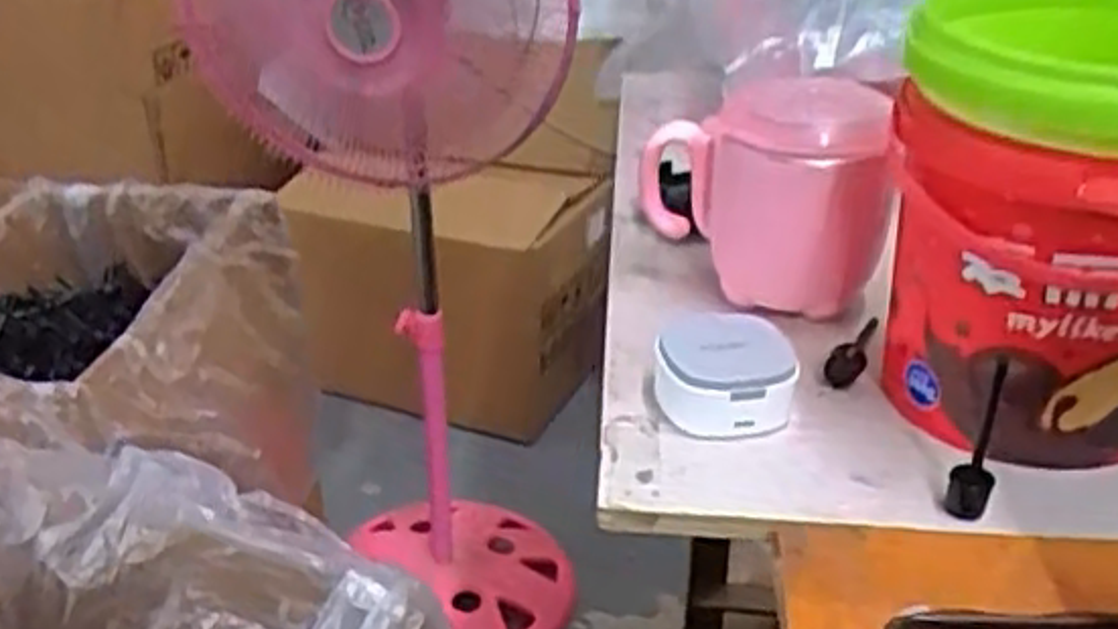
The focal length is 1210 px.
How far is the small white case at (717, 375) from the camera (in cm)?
49.9
